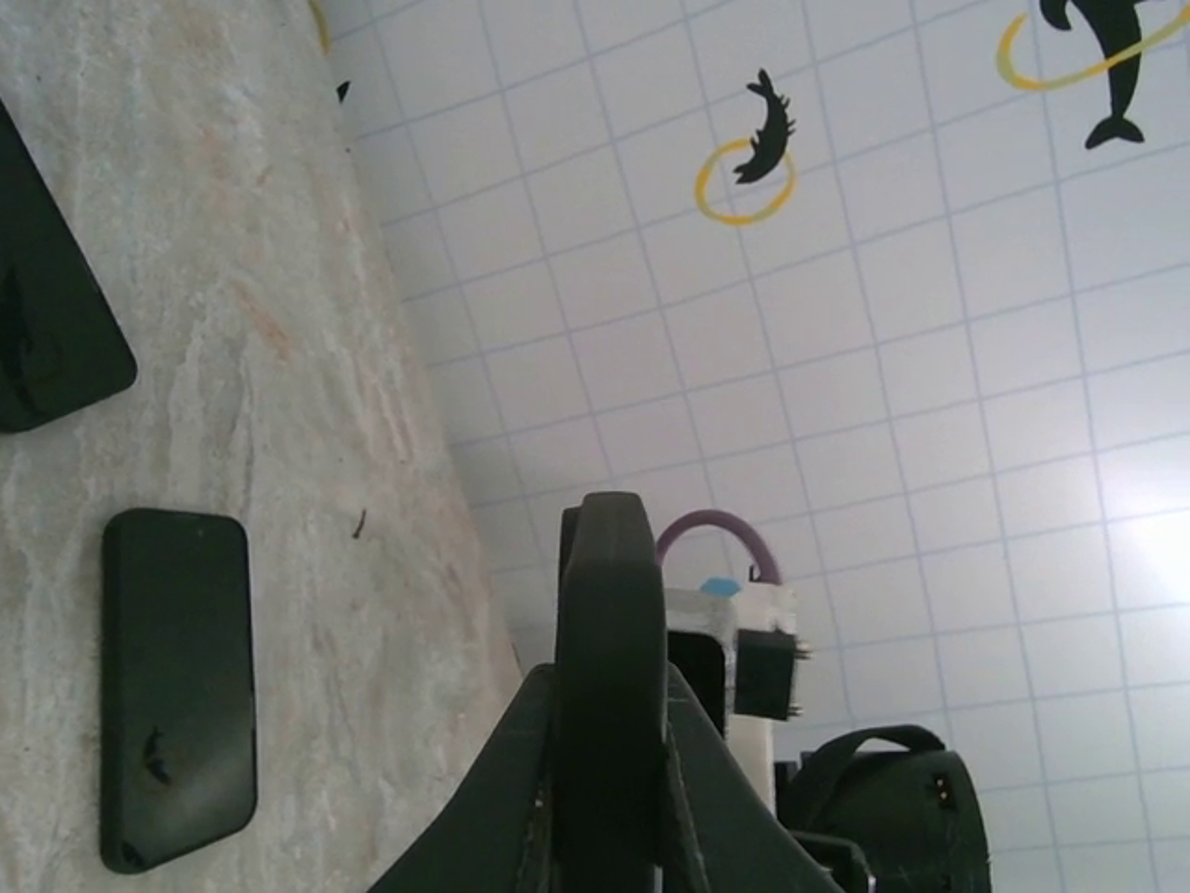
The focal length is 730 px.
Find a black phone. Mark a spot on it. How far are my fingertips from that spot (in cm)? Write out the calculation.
Where the fingertips would meet: at (603, 701), depth: about 9.6 cm
Black phone: at (179, 679), depth: about 32.5 cm
Ahead = object depth - fingertip depth = 32.5 - 9.6 = 22.9 cm
Right of the fingertips: about -18.7 cm
Down from the fingertips: about 7.0 cm
Total distance = sqrt(ahead^2 + right^2 + down^2) = sqrt(22.9^2 + (-18.7)^2 + 7.0^2) = 30.4 cm
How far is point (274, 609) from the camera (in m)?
0.401
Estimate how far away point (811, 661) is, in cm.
69.6
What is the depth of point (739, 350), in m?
0.634
